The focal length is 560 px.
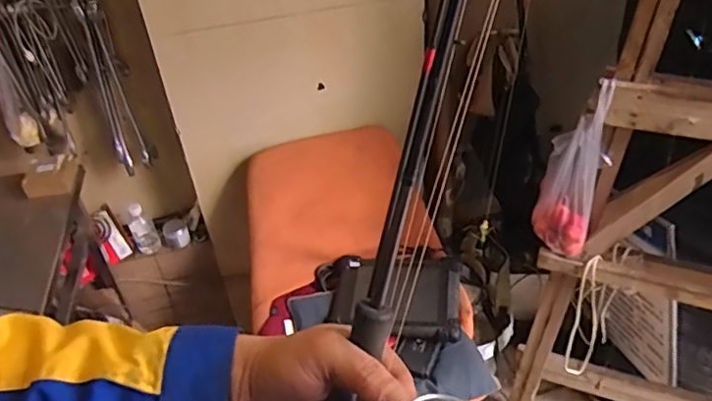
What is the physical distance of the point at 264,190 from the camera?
135.1cm

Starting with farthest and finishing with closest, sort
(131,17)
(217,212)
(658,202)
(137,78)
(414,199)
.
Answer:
(217,212), (137,78), (131,17), (658,202), (414,199)

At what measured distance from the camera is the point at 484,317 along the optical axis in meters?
1.538

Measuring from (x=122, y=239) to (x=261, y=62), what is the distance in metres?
0.669

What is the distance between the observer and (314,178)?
1360mm

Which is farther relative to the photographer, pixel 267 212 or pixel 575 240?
pixel 267 212

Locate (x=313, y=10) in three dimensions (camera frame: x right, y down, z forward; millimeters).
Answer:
(-93, -419, 1216)

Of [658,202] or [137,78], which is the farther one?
[137,78]

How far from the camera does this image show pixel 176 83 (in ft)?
4.205

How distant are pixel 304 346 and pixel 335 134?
3.404ft

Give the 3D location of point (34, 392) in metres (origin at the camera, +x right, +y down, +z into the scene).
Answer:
(-0.207, 0.122, 0.379)

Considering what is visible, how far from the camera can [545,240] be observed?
3.946 ft

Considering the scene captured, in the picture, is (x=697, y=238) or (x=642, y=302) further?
(x=642, y=302)

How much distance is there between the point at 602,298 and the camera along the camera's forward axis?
1.324m

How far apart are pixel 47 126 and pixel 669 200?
52.30 inches

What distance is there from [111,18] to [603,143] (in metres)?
1.051

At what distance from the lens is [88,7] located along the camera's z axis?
1154 mm

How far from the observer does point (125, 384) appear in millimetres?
391

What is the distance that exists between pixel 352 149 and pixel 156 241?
0.608 m

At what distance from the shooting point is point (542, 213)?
1.207m

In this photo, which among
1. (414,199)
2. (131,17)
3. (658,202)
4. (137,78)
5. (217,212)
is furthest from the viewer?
(217,212)

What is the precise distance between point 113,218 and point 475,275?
1.018 metres

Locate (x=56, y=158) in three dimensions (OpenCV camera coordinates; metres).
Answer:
(-0.650, -0.093, 1.237)
